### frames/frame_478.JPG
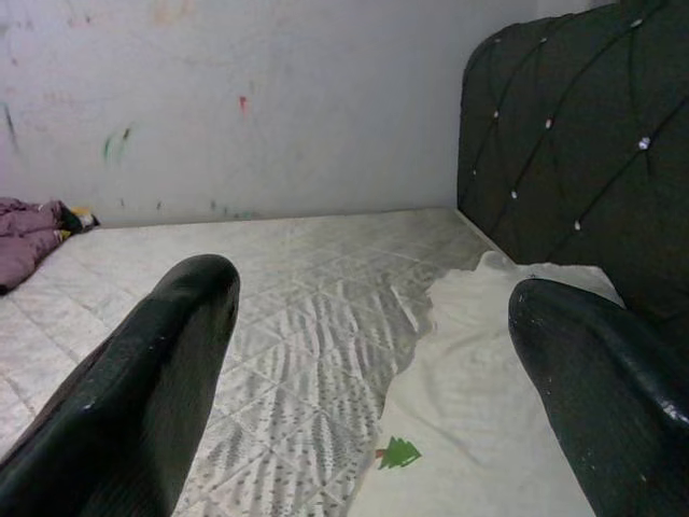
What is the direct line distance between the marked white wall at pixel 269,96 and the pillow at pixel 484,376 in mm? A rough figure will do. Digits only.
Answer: 1134
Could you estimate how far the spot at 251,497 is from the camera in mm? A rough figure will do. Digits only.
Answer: 536
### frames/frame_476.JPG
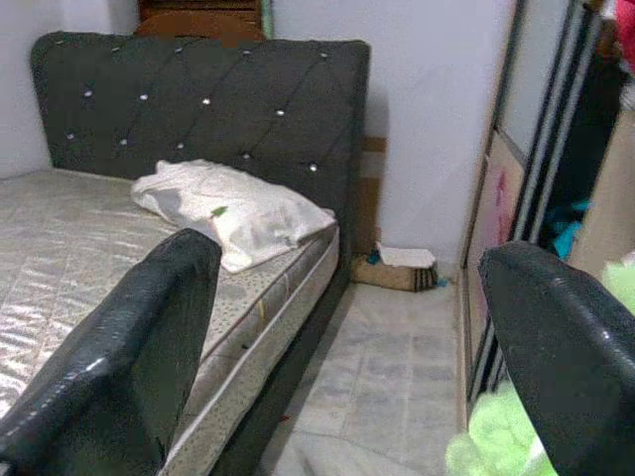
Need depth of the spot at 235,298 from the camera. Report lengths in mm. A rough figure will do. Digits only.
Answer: 870
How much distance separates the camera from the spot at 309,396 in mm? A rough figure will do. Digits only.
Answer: 1144
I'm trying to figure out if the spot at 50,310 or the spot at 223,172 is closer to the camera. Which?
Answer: spot at 50,310
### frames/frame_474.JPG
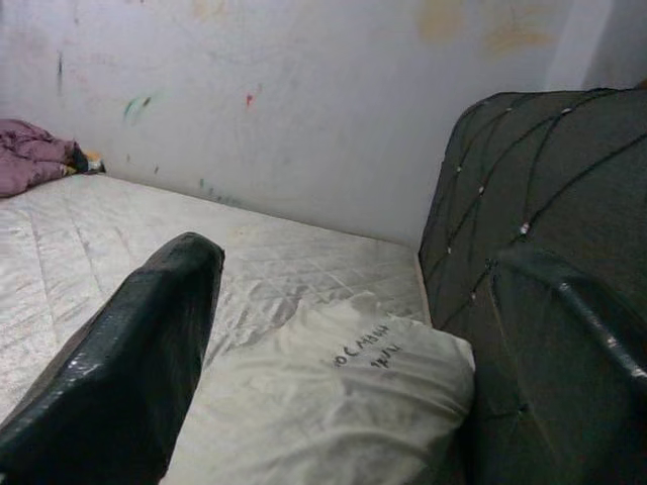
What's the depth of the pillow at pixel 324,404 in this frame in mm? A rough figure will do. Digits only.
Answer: 462
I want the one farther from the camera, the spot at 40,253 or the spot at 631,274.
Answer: spot at 40,253
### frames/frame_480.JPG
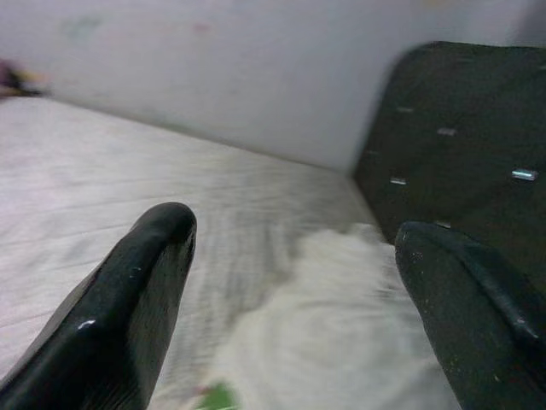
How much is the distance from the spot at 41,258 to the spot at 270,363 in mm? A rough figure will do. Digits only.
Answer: 478
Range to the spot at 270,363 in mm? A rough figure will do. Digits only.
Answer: 396
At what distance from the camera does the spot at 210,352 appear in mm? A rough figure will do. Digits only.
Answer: 541
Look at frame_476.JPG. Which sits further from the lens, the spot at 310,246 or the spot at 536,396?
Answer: spot at 310,246
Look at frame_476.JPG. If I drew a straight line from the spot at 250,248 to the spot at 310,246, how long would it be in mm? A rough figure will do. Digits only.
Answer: 179
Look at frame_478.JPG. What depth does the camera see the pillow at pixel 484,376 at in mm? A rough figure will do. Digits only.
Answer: 503
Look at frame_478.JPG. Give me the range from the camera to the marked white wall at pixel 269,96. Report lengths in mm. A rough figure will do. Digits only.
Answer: 1351
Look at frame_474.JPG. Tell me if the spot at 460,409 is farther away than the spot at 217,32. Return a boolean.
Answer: false
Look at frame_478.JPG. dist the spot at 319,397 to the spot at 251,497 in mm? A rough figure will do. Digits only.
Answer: 187
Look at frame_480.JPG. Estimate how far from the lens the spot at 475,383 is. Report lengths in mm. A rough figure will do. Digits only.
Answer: 68
